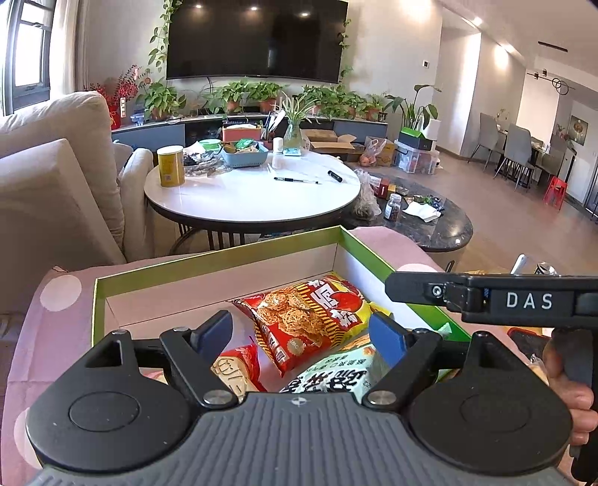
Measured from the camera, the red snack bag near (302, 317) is 24 centimeters away.
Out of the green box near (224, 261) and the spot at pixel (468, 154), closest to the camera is the green box near (224, 261).
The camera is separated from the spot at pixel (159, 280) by 25 centimeters.
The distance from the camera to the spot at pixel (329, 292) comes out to 28 centimeters.
